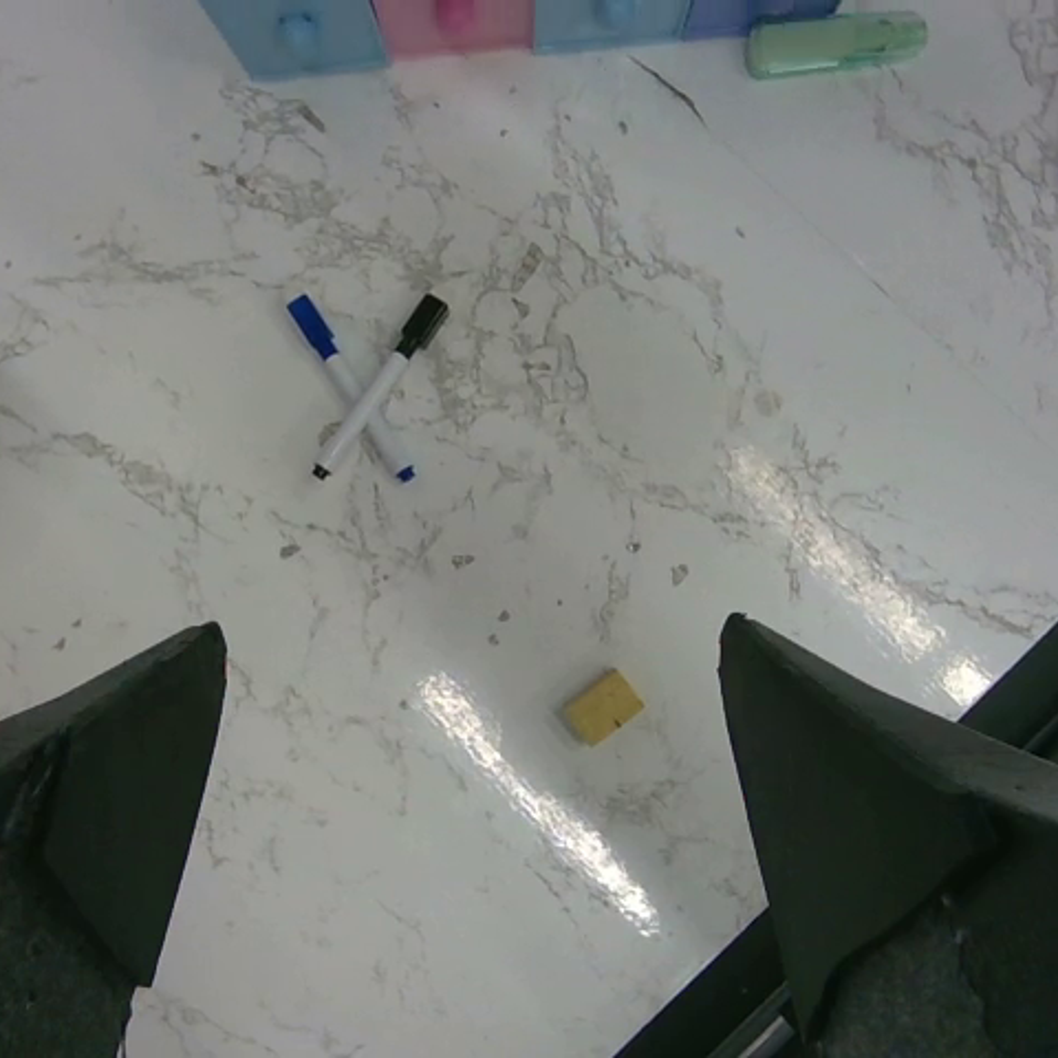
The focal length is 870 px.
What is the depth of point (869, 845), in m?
0.09
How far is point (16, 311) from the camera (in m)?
0.44
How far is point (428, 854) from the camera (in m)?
0.41
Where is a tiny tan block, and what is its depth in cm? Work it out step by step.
Location: (609, 704)
Opposite edges: (573, 731), (629, 688)
Apparent size = √((629 − 573)² + (731 − 688)²) = 71 px
Real size ≈ 3.3 cm
Distance = focal length × real size / apparent size = 870 × 3.3 / 71 = 40.4 cm
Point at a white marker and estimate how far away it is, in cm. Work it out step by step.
Location: (433, 309)
Opposite edges: (317, 477), (440, 300)
Apparent size = √((440 − 317)² + (477 − 300)²) = 216 px
Real size ≈ 10.4 cm
Distance = focal length × real size / apparent size = 870 × 10.4 / 216 = 41.9 cm
